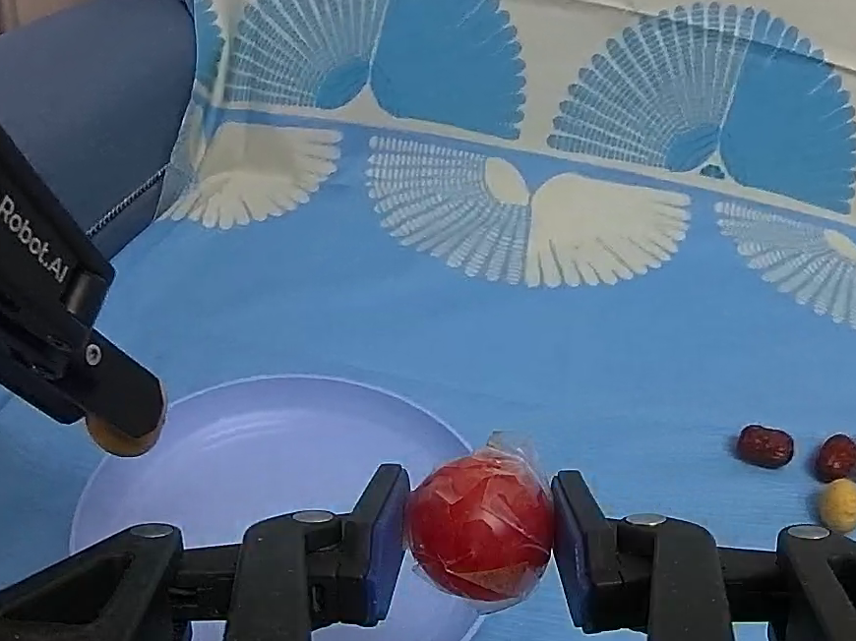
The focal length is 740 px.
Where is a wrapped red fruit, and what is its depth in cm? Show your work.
Position in the image: (481, 528)
Edges: (421, 567), (548, 493)
Apparent size = sqrt((548 - 421)^2 + (567 - 493)^2) = 147 px
True size: about 2.7 cm
Depth = focal length * true size / apparent size = 740 * 2.7 / 147 = 13.6 cm
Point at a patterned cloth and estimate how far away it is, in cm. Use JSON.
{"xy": [585, 342], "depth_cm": 47.1}
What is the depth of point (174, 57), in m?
0.563
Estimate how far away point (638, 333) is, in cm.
48.1
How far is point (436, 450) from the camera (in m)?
0.364
